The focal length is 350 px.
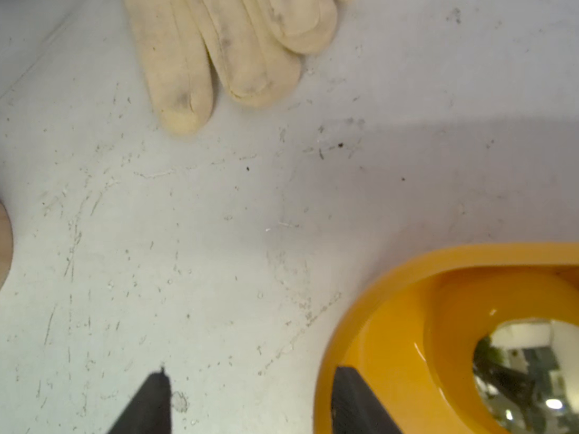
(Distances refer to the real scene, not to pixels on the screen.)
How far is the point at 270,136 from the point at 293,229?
0.046 m

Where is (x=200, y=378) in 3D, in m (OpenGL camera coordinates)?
(-0.046, -0.076, -0.181)

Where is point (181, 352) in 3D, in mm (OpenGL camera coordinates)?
(-57, -64, -183)

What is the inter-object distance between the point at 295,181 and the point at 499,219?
9.1cm

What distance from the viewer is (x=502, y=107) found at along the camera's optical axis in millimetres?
169

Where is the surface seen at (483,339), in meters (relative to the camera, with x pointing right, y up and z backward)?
(0.059, -0.034, -0.120)

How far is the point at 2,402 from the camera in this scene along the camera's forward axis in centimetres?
19.4

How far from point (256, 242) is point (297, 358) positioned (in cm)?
5.5

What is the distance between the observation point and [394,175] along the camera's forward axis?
0.173 m

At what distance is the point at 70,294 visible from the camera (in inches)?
7.48

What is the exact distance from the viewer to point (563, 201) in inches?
6.55

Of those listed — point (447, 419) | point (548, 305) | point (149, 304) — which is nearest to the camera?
point (548, 305)

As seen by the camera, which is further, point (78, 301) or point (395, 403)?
point (78, 301)

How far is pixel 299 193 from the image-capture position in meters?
0.177

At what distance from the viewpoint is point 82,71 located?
0.192 metres

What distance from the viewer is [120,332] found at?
0.186 metres

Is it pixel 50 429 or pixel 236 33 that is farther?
pixel 50 429

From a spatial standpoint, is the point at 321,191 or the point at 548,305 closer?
the point at 548,305

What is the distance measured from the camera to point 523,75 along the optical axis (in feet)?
0.552

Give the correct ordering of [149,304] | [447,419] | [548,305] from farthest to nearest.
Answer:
[149,304]
[447,419]
[548,305]

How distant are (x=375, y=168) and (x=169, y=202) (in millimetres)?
106

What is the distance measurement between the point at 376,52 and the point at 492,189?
0.261 feet

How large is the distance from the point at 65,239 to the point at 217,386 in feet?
0.373
